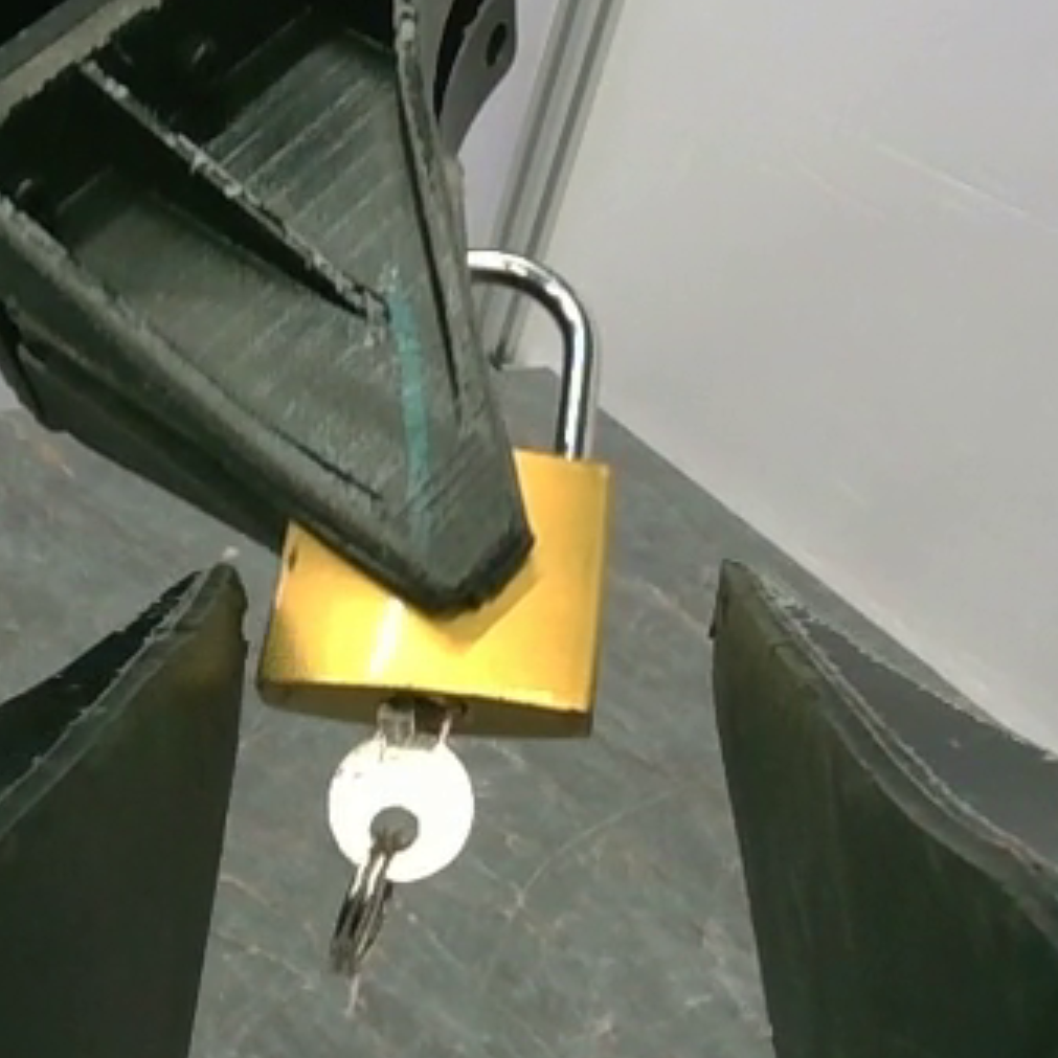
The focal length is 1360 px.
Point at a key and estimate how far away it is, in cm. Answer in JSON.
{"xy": [400, 786], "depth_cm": 13.9}
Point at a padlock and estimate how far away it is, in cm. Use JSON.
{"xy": [362, 651], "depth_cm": 14.3}
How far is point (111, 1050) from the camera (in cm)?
9.6
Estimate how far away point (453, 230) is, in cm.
16.8
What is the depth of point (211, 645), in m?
0.129
